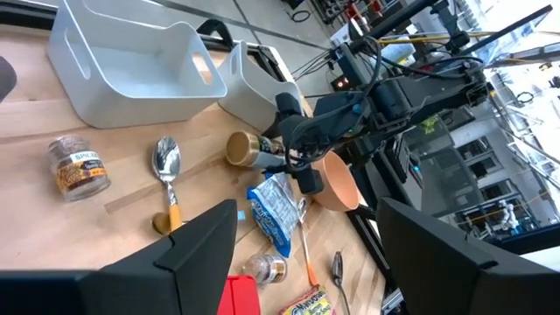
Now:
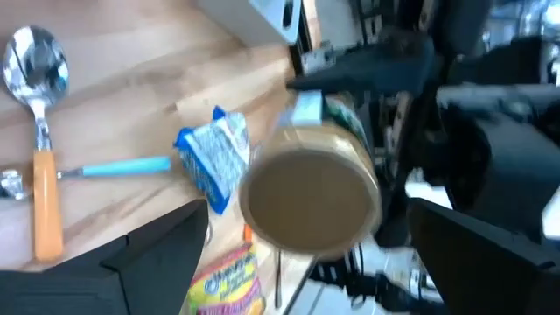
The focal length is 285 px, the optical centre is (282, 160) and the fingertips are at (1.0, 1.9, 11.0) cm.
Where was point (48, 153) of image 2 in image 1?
[176, 207]
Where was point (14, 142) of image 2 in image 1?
[157, 202]
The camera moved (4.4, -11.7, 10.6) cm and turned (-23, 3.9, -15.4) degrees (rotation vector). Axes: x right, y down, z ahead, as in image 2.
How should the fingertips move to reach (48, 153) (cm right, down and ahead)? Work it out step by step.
In image 1: (176, 207)
Lens distortion: small
Corrected for the turn = (176, 207) rotated by (23, -3.9, 15.4) degrees = (156, 57)
Shift in x = 156 - 48 = 108 px
Pixels from centre = 156 - 282 = -126 px
Depth = (focal length * move right - pixels from centre * move ahead) / shift = (285 * 4.4 - (-126) * 10.6) / 108 = (1254 - (-1335.6)) / 108 = 2589.6 / 108 = 24.0 cm
Right of the camera ≈ -20.0 cm
Down from the camera ≈ -0.6 cm
Offset = (right, down, depth) - fingertips = (-20.0, -0.6, 24.0) - (1.0, 1.9, 11.0) = (-21.0, -2.5, 13.0) cm
Is that point where the fingertips would close? no
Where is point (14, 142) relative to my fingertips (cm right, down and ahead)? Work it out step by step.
In image 1: (157, 202)
Lens distortion: small
Corrected for the turn = (157, 202) rotated by (23, -3.9, 15.4) degrees = (135, 45)
Shift in x = 135 - 14 = 121 px
Pixels from centre = 135 - 282 = -147 px
Depth = (focal length * move right - pixels from centre * move ahead) / shift = (285 * 4.4 - (-147) * 10.6) / 121 = (1254 - (-1558.2)) / 121 = 2812.2 / 121 = 23.2 cm
Right of the camera ≈ -22.1 cm
Down from the camera ≈ -1.5 cm
Offset = (right, down, depth) - fingertips = (-22.1, -1.5, 23.2) - (1.0, 1.9, 11.0) = (-23.1, -3.4, 12.2) cm
Is that point where the fingertips would close? no
